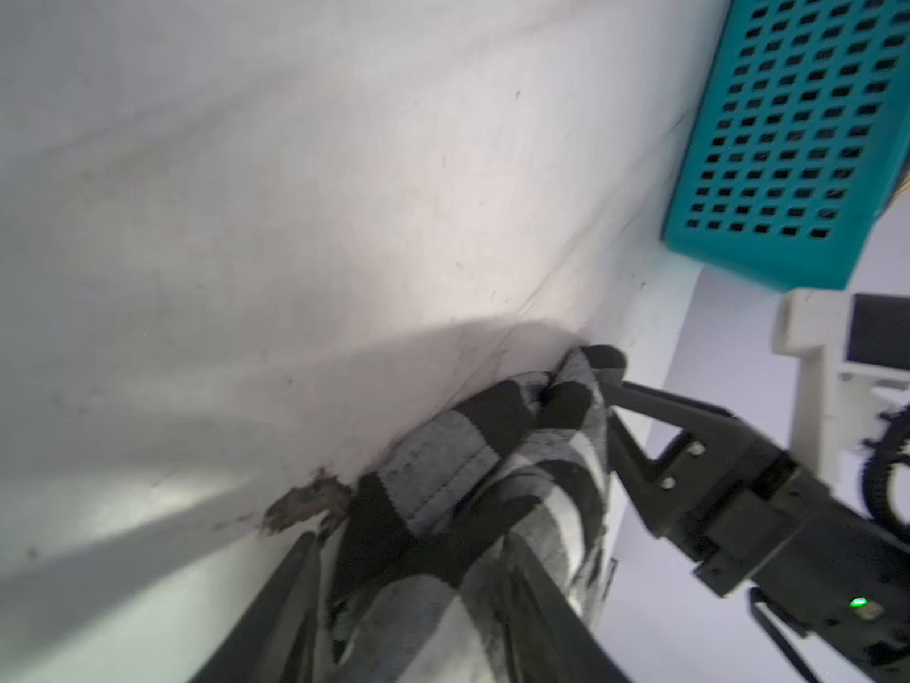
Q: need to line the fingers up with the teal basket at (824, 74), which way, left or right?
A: Right
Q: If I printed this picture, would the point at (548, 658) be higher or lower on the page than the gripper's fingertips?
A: Lower
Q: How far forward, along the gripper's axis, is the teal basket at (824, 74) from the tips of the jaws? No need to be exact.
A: 21 cm
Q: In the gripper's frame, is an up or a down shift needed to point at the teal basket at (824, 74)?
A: Up
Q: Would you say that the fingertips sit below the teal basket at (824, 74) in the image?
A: Yes
